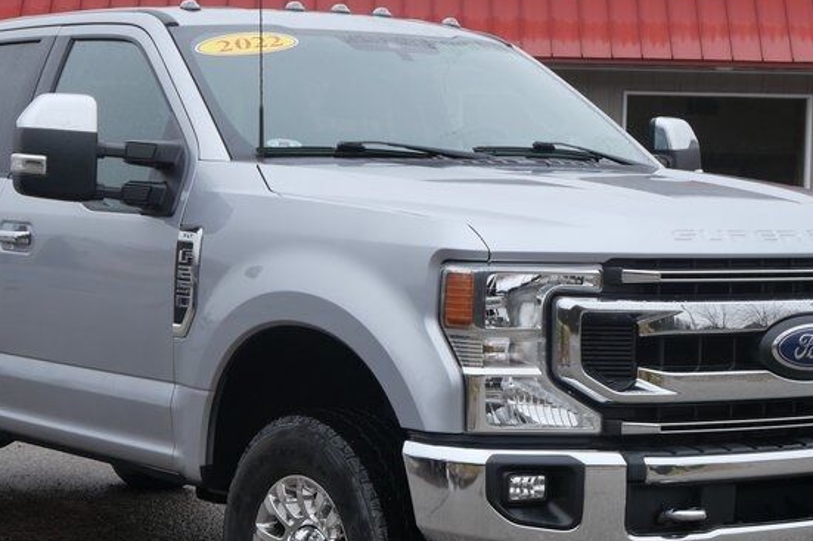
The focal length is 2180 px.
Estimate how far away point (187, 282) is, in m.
6.48
